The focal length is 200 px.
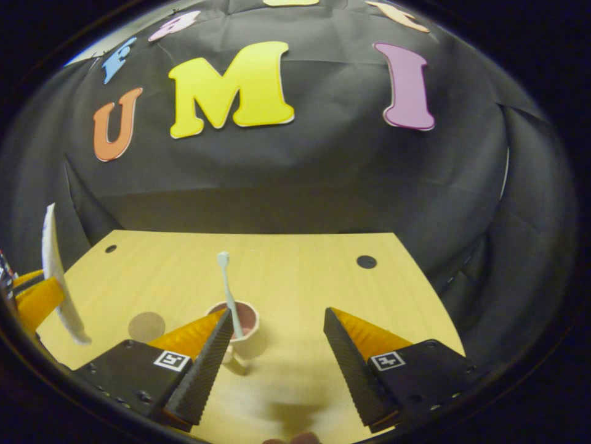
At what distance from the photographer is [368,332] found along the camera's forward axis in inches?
3.91

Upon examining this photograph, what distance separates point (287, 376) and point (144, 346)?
24.8 cm

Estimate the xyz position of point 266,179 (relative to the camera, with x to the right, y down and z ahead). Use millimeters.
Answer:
(-75, -127, 498)

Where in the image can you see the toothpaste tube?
(50, 248)

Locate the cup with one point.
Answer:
(245, 322)

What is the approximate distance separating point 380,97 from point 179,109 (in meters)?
0.53

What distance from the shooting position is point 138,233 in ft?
1.91

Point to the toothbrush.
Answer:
(229, 300)

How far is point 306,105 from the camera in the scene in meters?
0.40

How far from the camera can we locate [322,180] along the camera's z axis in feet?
1.63

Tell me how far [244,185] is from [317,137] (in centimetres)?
23.6

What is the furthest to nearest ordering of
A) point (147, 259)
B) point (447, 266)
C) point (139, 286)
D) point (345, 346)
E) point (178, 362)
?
point (447, 266) > point (147, 259) > point (139, 286) > point (345, 346) > point (178, 362)

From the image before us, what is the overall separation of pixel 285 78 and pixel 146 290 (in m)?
0.67

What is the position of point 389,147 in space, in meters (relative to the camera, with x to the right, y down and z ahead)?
(0.245, -0.217, 0.431)

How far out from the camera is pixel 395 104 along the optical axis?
359 millimetres

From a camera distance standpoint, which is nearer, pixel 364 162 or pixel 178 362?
pixel 178 362

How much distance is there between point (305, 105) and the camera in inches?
15.66

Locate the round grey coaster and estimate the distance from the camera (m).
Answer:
[146,327], 0.247 m

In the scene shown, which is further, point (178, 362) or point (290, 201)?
point (290, 201)

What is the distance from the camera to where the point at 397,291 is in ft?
1.20

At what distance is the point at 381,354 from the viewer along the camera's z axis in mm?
68
